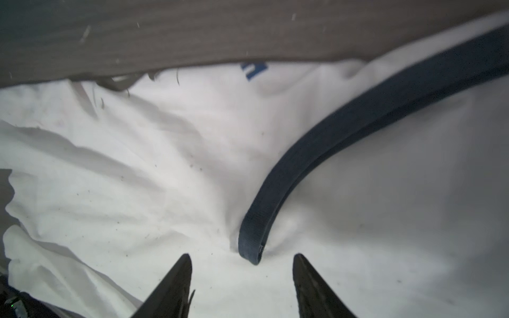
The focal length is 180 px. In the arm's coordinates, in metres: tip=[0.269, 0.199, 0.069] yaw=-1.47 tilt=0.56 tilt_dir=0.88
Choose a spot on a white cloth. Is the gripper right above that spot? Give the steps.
White cloth: at (140, 170)
Spot straight below the gripper: (268, 224)
Gap right in the image: about -0.134 m
Gap up in the image: about 0.034 m
Image right, in the arm's axes = (cos(yaw), sin(yaw)) = (cos(-1.47), sin(-1.47)) = (0.101, -0.995)
Image up, in the arm's axes = (-sin(yaw), cos(yaw)) = (0.995, 0.101)
Move = gap right * image right + gap up * image up = -0.134 * (0.101, -0.995) + 0.034 * (0.995, 0.101) = (0.020, 0.137) m
Goal = tip + move = (0.269, 0.199) + (0.020, 0.137) = (0.289, 0.336) m
Distance to move = sqrt(0.020^2 + 0.137^2) = 0.138 m
Lined up (within 0.02 m)? 0.138 >= 0.02, so no
